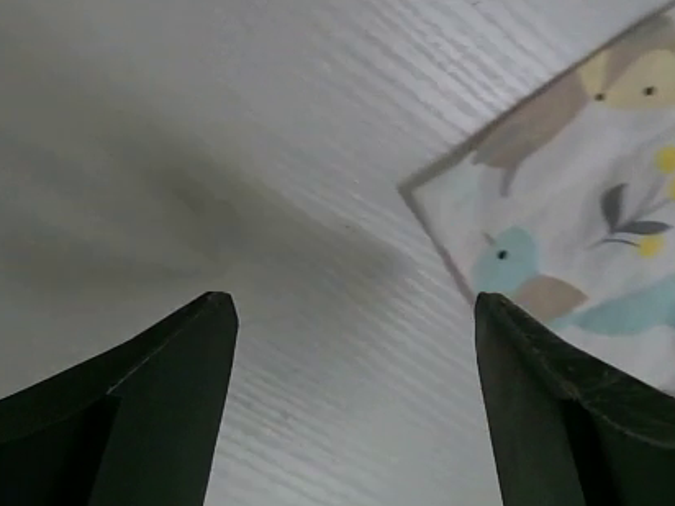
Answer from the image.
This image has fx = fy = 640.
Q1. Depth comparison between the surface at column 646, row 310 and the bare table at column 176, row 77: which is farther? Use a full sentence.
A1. Comparing the surface at column 646, row 310 with the bare table at column 176, row 77, the object at greater depth is the surface at column 646, row 310.

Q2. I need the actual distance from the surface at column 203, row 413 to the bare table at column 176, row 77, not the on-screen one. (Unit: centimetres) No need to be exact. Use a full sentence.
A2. The distance of the surface at column 203, row 413 from the bare table at column 176, row 77 is about 7 centimetres.

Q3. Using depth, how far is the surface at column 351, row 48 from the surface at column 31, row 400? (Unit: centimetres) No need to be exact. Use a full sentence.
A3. In the real scene, the surface at column 351, row 48 and the surface at column 31, row 400 are separated by 10 centimetres, point to point.

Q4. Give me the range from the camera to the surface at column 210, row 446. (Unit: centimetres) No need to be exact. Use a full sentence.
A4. The z-distance from the camera to the surface at column 210, row 446 is 13 centimetres.

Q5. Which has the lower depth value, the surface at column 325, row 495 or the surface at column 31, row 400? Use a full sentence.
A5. Of the surface at column 31, row 400 and the surface at column 325, row 495, the one nearer the lens is the surface at column 31, row 400.

